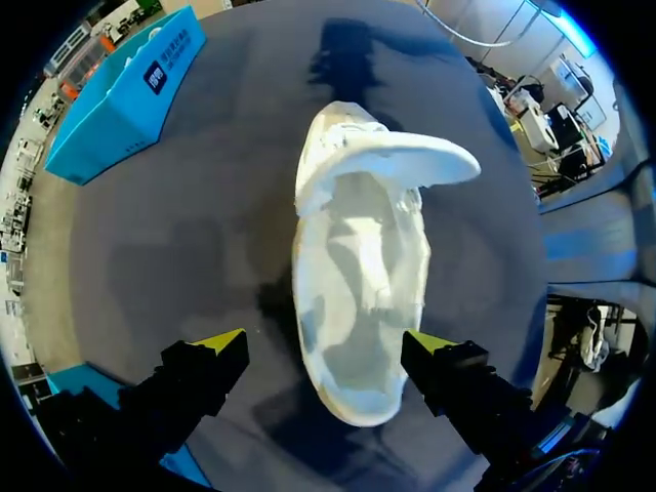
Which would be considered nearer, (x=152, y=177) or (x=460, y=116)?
(x=152, y=177)

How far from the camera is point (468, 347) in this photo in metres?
0.07

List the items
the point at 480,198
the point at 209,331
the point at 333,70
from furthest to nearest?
1. the point at 333,70
2. the point at 480,198
3. the point at 209,331

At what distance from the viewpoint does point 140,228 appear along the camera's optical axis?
225 mm

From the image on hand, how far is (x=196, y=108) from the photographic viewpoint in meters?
0.25

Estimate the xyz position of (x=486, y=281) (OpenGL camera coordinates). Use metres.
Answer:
(0.209, -0.040, -0.225)

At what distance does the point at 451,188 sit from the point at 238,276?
0.28 meters

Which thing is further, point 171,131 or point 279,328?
point 171,131

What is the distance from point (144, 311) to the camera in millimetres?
212

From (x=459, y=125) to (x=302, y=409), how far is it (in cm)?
45.4

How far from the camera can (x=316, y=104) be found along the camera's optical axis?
0.25m

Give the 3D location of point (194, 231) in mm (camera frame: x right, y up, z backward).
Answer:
(-159, 24, -226)

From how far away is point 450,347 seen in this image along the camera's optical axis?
7.2cm

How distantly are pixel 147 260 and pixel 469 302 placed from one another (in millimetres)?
425

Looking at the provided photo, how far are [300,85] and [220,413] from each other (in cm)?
47.4

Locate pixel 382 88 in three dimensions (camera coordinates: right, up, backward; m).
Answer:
(0.086, 0.248, -0.255)

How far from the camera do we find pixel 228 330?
0.21 metres

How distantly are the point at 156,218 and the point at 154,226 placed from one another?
0.033 feet

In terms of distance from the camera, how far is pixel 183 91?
0.25 metres

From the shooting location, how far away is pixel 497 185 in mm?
241

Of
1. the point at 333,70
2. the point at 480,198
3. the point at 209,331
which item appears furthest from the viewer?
the point at 333,70

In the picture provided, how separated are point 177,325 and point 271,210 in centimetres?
18.6

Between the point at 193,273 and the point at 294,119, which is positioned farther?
the point at 294,119
